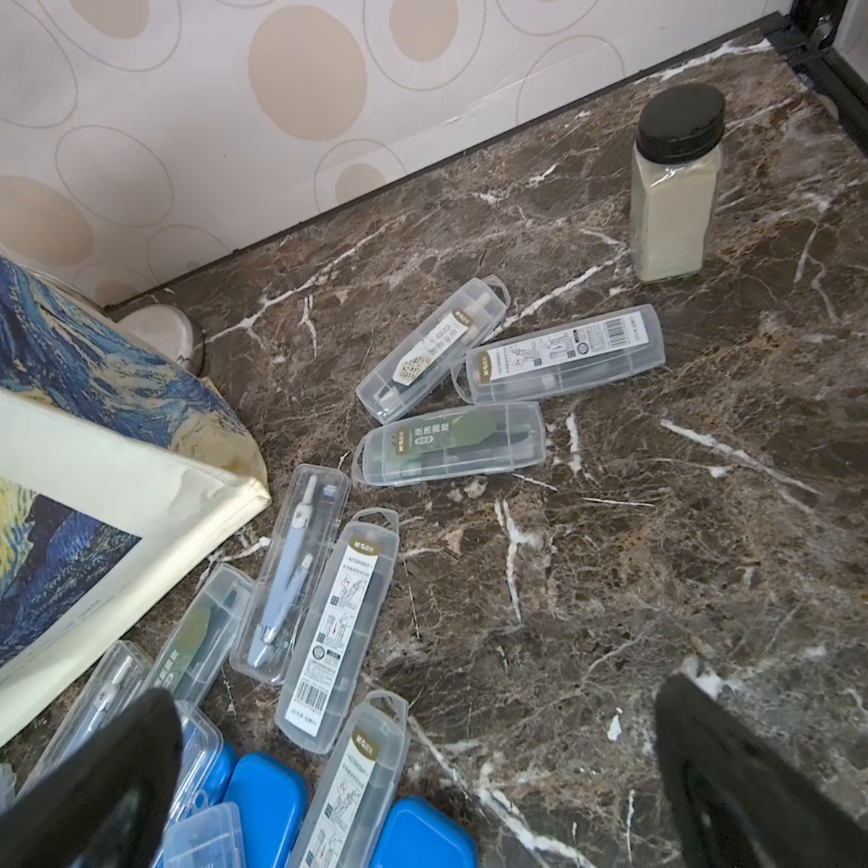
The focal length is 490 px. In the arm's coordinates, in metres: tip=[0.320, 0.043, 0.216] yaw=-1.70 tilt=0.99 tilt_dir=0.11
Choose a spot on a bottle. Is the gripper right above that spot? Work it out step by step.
Bottle: pixel (680, 134)
Spot straight below the gripper: (546, 709)
Error right in the picture ≈ 0.112 m
Error up in the picture ≈ 0.250 m
Picture right, in the arm's axes = (cos(yaw), sin(yaw)) = (cos(-1.70), sin(-1.70)) = (-0.129, -0.992)
Picture up, in the arm's axes = (-sin(yaw), cos(yaw)) = (0.992, -0.129)
Move = error right × picture right + error up × picture up = 0.112 × (-0.129, -0.992) + 0.250 × (0.992, -0.129) = (0.234, -0.143) m
Target = tip + move = (0.320, 0.043) + (0.234, -0.143) = (0.554, -0.100) m
Distance to move = √(0.234² + (-0.143)²) = 0.274 m
Lined up (within 0.02 m)? 0.274 ≥ 0.02, so no
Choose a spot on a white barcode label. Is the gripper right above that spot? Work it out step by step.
White barcode label: pixel (328, 649)
Spot straight below the gripper: (546, 709)
Error right in the picture ≈ -0.128 m
Error up in the picture ≈ 0.030 m
Picture right, in the arm's axes = (cos(yaw), sin(yaw)) = (cos(-1.70), sin(-1.70)) = (-0.129, -0.992)
Picture up, in the arm's axes = (-sin(yaw), cos(yaw)) = (0.992, -0.129)
Move = error right × picture right + error up × picture up = -0.128 × (-0.129, -0.992) + 0.030 × (0.992, -0.129) = (0.046, 0.123) m
Target = tip + move = (0.320, 0.043) + (0.046, 0.123) = (0.366, 0.166) m
Distance to move = √(0.046² + 0.123²) = 0.131 m
Lined up (within 0.02 m)? 0.131 ≥ 0.02, so no
